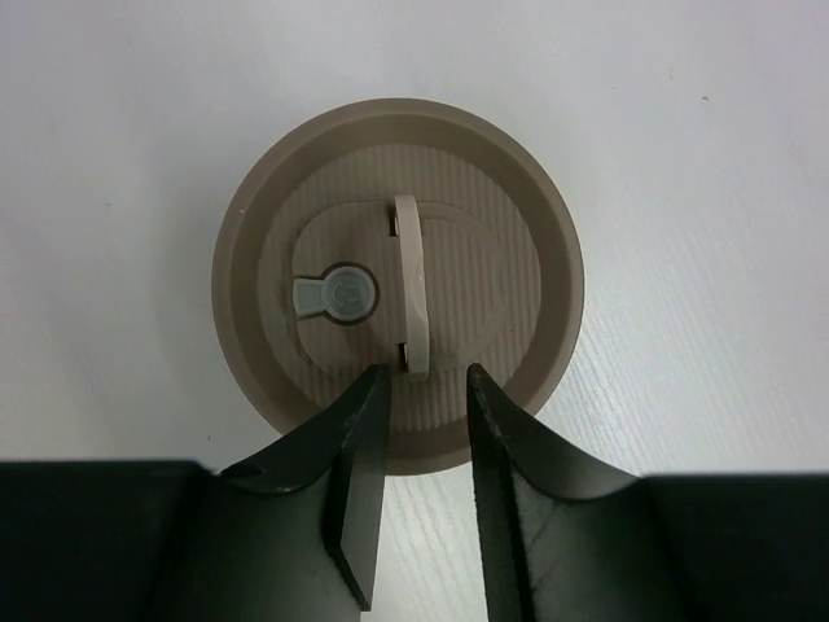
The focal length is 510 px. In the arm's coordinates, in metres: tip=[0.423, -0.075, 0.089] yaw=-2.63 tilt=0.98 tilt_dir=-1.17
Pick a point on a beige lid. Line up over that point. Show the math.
Beige lid: at (412, 180)
Going straight down, the gripper lands at: (419, 376)
Offset right in the picture ≈ -0.002 m
Offset up in the picture ≈ 0.064 m
Picture right, in the arm's axes = (cos(yaw), sin(yaw)) = (cos(-2.63), sin(-2.63)) = (-0.872, -0.490)
Picture up, in the arm's axes = (-sin(yaw), cos(yaw)) = (0.490, -0.872)
Move = offset right · picture right + offset up · picture up = -0.002 · (-0.872, -0.490) + 0.064 · (0.490, -0.872) = (0.033, -0.055) m
Goal = tip + move = (0.423, -0.075) + (0.033, -0.055) = (0.456, -0.130) m
Distance to move = √(0.033² + (-0.055)²) = 0.064 m
Lined up before the move (within 0.02 m)? 0.064 ≥ 0.02, so no
